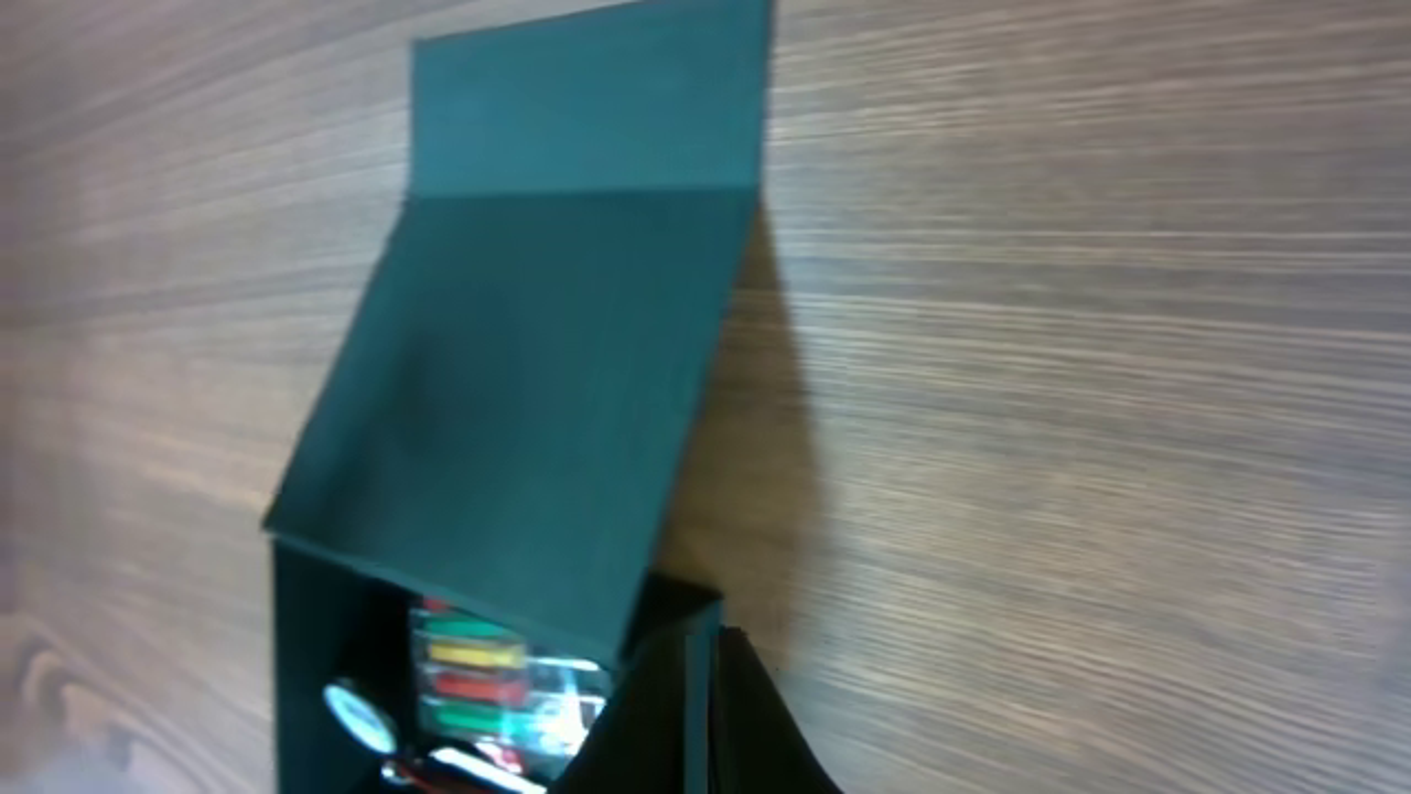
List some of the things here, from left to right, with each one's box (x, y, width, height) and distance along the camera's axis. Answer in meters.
1. dark green box: [265, 0, 507, 794]; 0.289 m
2. round silver object: [322, 679, 75, 78]; 0.352 m
3. clear plastic case: [410, 600, 203, 181]; 0.313 m

